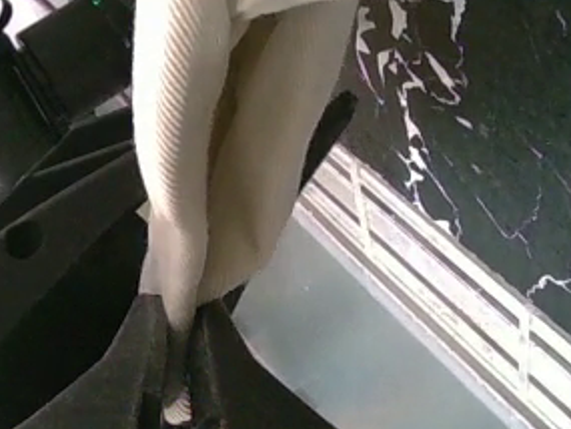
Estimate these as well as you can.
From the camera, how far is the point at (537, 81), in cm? 19.8 centimeters.
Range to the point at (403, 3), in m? 0.226 meters.
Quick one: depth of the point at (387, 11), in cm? 23.6 centimeters.
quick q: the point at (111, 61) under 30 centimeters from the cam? Nope.
